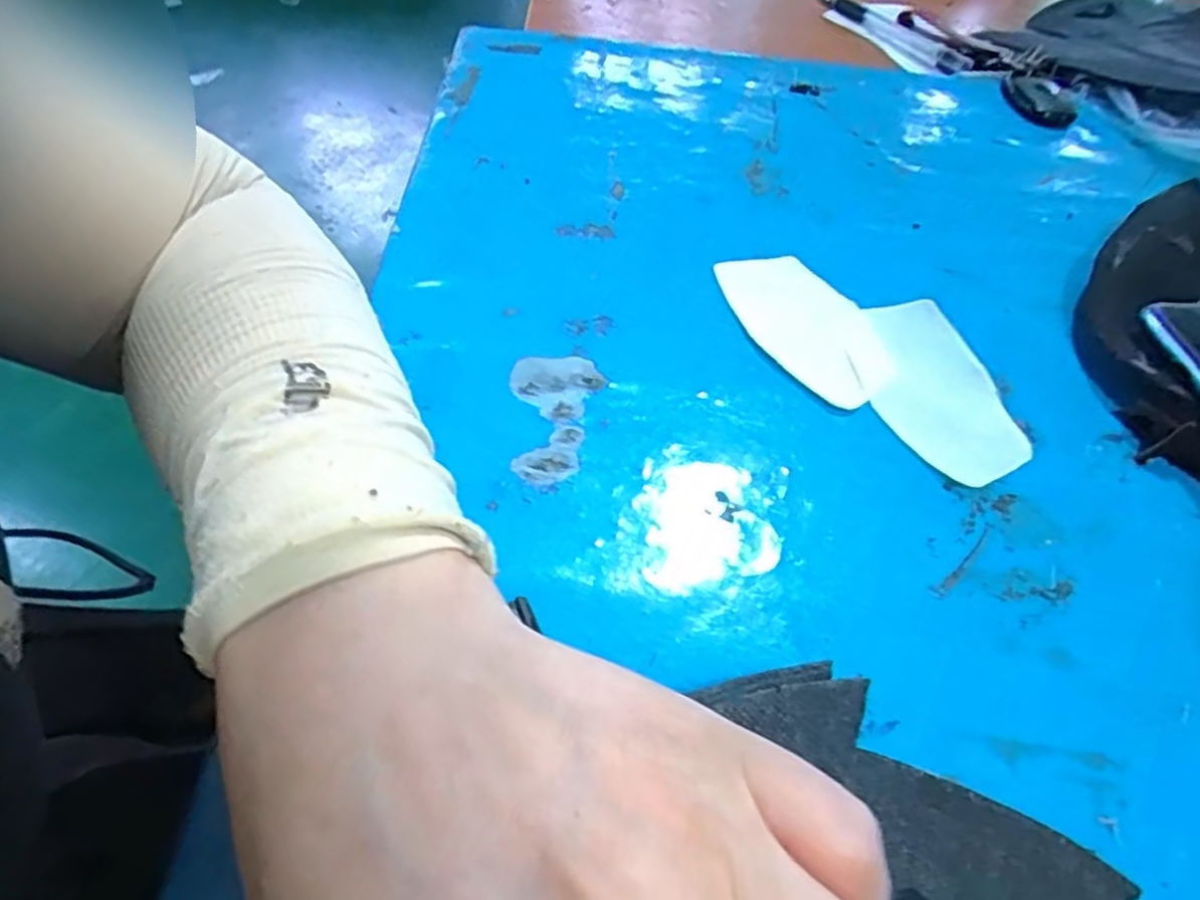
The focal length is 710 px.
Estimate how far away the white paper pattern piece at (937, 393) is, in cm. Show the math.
Edge pixels: (864, 309), (994, 481)
Real span: about 8.7 cm
Span in the image = sqrt((994 - 864)^2 + (481 - 309)^2) = 216 px
Distance = focal length * real span / span in the image = 710 * 8.7 / 216 = 28.6 cm
